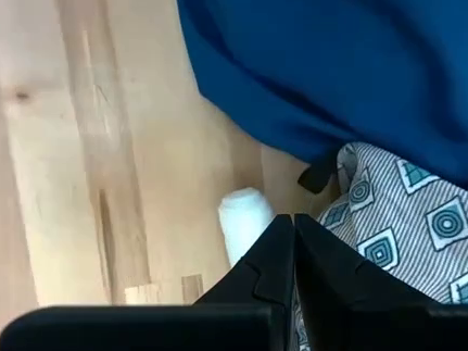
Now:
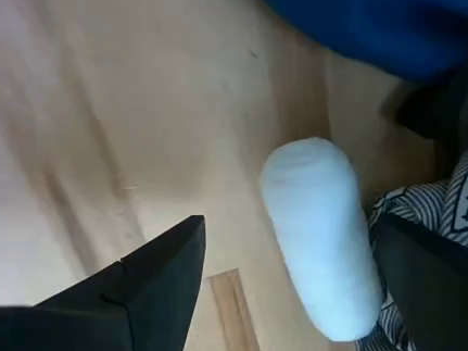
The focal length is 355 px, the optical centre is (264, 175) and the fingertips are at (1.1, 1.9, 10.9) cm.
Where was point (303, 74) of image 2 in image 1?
[249, 154]
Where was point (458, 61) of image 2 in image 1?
[324, 151]
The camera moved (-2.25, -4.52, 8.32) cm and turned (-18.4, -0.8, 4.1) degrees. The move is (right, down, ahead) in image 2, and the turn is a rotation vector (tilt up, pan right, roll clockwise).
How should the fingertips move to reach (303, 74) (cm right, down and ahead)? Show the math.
Match in image 1: (249, 154)
Lens distortion: small
Without the rotation = (249, 154) rotated by (18.4, 0.8, -4.1) degrees = (247, 34)
Parallax in x = 247 − 303 = -56 px
Pixels from centre = 247 − 264 = -17 px
Depth = (focal length × move right − pixels from centre × move ahead) / parallax = (355 × (-2.25) − (-17) × 8.32) / (-56) = (-798.75 − (-141.44)) / (-56) = -657.31 / (-56) = 11.7 cm
Right of the camera = (x − centre x) × depth / focal length = (303 − 264) × 11.7 / 355 = 1.3 cm
Down from the camera = (y − centre y) × depth / focal length = (74 − 175) × 11.7 / 355 = -3.3 cm
Offset = (right, down, depth) − fingertips = (1.3, -3.3, 11.7) − (1.1, 1.9, 10.9) = (0.2, -5.2, 0.8) cm
Between the fingers? no
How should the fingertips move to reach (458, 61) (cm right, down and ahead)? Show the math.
Match in image 1: (324, 151)
Lens distortion: small
Without the rotation = (324, 151) rotated by (18.4, 0.8, -4.1) degrees = (328, 25)
Parallax in x = 328 − 458 = -130 px
Pixels from centre = 328 − 264 = 64 px
Depth = (focal length × move right − pixels from centre × move ahead) / parallax = (355 × (-2.25) − 64 × 8.32) / (-130) = (-798.75 − 532.48) / (-130) = -1331.23 / (-130) = 10.2 cm
Right of the camera = (x − centre x) × depth / focal length = (458 − 264) × 10.2 / 355 = 5.6 cm
Down from the camera = (y − centre y) × depth / focal length = (61 − 175) × 10.2 / 355 = -3.3 cm
Offset = (right, down, depth) − fingertips = (5.6, -3.3, 10.2) − (1.1, 1.9, 10.9) = (4.5, -5.2, -0.7) cm
Between the fingers? no
